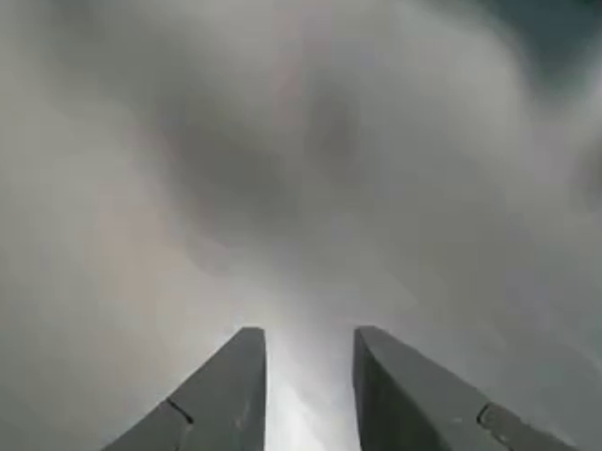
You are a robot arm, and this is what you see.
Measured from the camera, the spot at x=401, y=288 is 24.2 cm away.
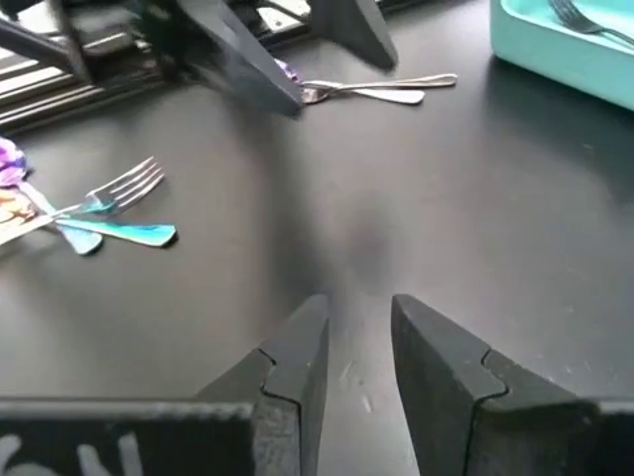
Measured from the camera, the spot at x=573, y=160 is 31.6 cm away.
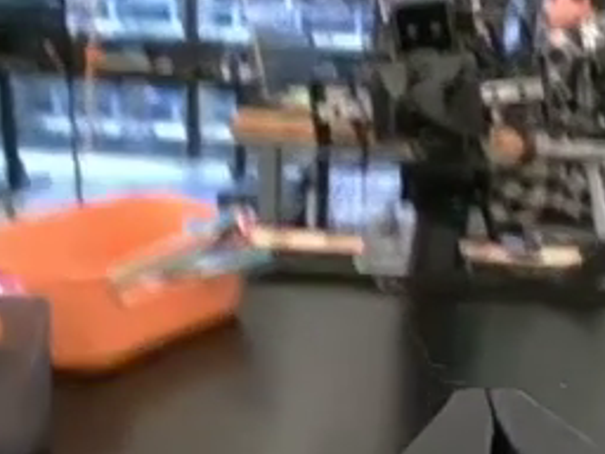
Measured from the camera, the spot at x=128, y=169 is 442.2 cm away.
